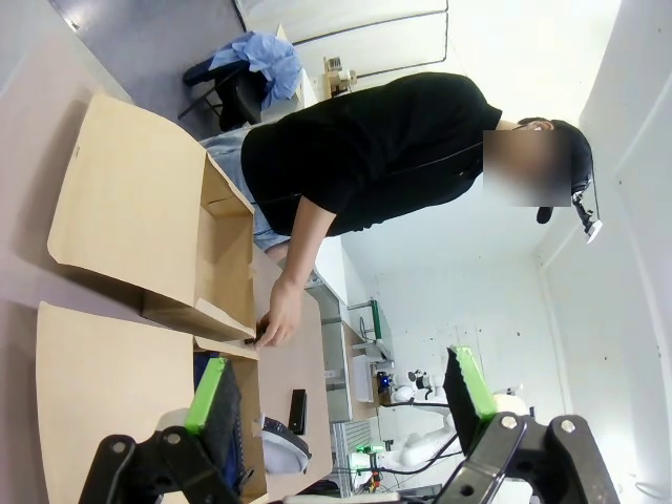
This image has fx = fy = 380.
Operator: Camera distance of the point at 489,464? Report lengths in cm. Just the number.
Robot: 7.7
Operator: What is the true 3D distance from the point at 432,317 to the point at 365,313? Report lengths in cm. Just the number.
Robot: 171.6
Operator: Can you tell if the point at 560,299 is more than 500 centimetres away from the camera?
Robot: no
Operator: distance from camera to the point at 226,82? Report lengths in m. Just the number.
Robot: 1.975
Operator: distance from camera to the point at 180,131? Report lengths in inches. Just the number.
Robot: 18.8
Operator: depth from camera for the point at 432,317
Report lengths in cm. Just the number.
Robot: 396.3
